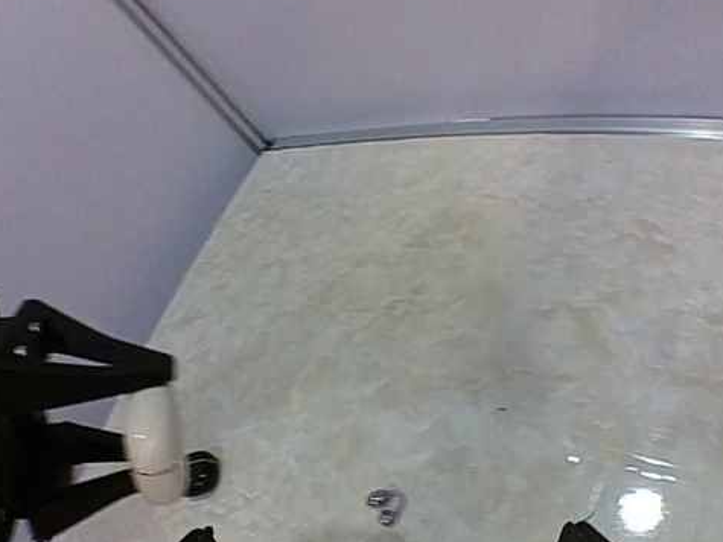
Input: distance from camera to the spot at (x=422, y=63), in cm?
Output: Close to 55.0 centimeters.
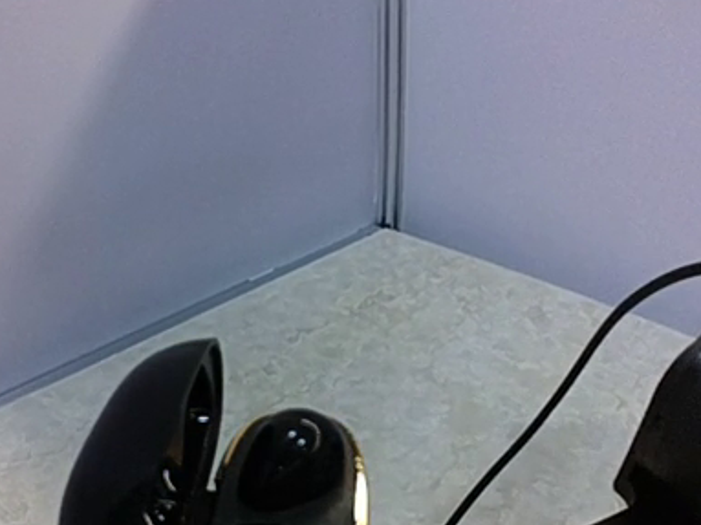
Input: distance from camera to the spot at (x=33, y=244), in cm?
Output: Close to 56.3 centimeters.
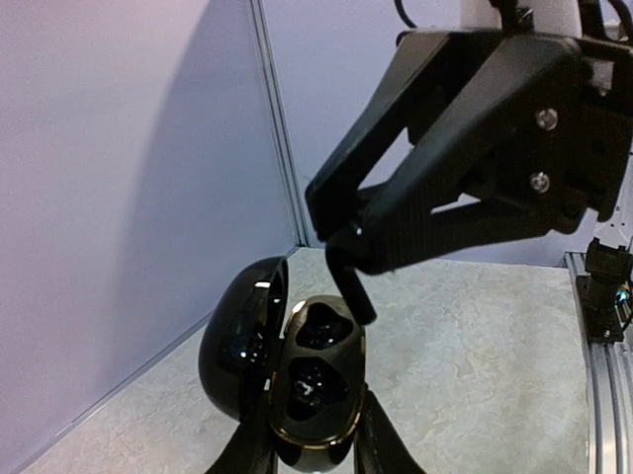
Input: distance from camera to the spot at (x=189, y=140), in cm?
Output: Close to 66.2 centimeters.
